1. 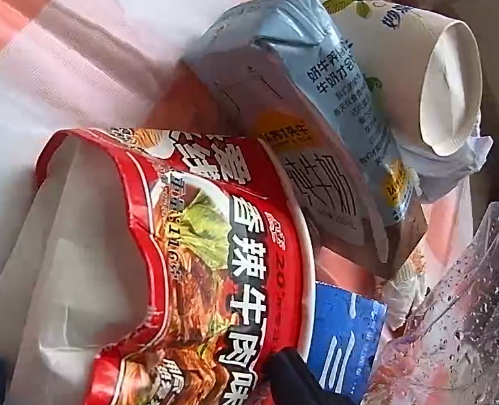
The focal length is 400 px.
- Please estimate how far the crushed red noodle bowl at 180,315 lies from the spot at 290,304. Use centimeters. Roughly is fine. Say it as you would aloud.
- Four centimetres.
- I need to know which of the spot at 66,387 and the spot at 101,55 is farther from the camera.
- The spot at 101,55.
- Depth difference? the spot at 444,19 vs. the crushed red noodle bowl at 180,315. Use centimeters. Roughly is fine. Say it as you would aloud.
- Five centimetres.
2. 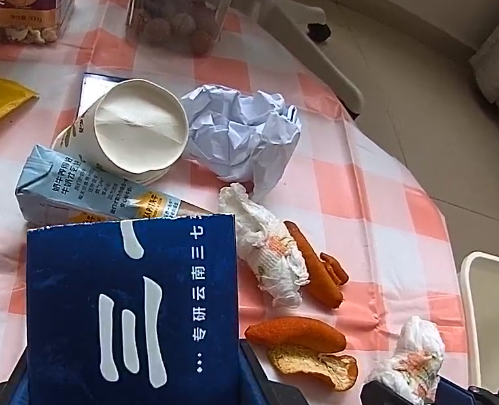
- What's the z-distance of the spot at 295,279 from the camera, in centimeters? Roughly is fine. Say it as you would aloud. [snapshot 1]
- Eleven centimetres.
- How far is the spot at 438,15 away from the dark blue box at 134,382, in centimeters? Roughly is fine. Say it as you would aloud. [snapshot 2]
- One hundred sixty centimetres.
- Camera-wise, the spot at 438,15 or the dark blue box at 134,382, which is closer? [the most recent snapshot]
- The dark blue box at 134,382.
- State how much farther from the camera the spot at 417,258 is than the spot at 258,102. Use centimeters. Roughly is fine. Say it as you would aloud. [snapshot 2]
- Six centimetres.
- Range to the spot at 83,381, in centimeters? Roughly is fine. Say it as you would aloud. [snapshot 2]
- Nine centimetres.
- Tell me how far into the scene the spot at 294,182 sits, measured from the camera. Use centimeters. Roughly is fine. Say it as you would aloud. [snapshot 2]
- Thirty-four centimetres.
